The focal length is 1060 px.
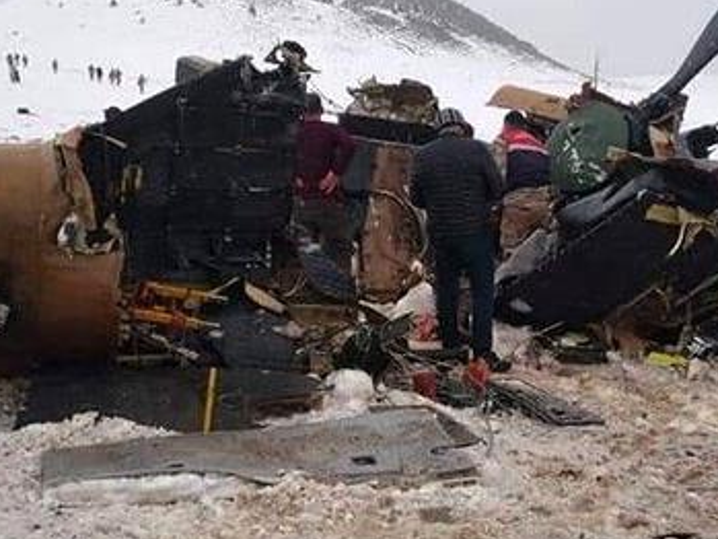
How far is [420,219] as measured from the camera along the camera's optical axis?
8.46m

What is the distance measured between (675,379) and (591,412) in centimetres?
120

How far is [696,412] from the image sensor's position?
18.6 feet

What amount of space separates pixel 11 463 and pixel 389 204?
446cm

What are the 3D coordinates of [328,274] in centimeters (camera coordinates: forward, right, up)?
(735, -21, -4)

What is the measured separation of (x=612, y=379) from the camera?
6389 millimetres

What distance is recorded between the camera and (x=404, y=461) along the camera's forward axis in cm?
457

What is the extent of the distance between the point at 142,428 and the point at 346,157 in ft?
13.4

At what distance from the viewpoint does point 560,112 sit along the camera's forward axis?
10457mm

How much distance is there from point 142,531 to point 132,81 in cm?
3706

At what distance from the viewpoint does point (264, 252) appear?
7.07m

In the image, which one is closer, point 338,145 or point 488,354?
point 488,354

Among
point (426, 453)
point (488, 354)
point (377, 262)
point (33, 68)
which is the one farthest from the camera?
point (33, 68)

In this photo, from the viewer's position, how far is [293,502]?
162 inches

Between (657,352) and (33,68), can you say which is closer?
(657,352)

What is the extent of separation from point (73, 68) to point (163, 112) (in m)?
37.1

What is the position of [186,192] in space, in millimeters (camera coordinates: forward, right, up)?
(6693, -1073, 482)

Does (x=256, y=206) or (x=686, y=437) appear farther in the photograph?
(x=256, y=206)

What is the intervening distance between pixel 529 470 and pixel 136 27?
57146mm

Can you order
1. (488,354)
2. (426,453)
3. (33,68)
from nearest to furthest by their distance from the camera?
(426,453), (488,354), (33,68)

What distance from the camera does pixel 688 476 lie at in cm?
465

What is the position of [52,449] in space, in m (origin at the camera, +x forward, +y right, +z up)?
(4.68, -1.32, -0.78)

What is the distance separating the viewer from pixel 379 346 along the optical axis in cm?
597
